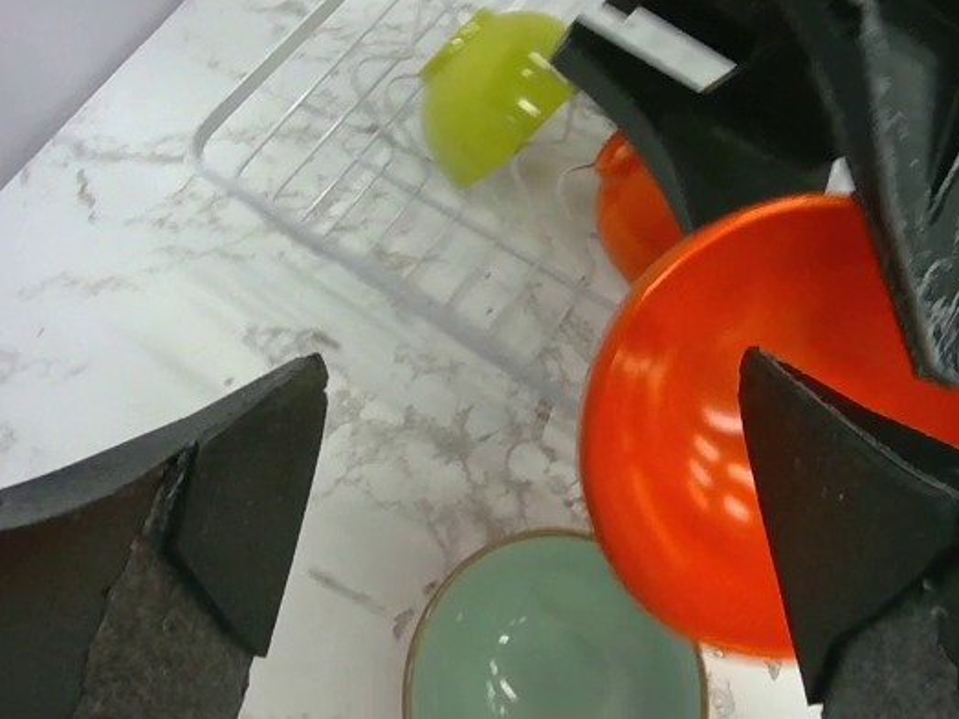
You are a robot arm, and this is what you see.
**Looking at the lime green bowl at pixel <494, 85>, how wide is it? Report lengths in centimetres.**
10 cm.

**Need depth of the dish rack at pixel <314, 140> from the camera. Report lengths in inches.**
19 in.

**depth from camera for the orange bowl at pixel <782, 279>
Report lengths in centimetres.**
18 cm.

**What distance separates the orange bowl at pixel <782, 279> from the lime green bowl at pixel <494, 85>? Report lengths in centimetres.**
22 cm.

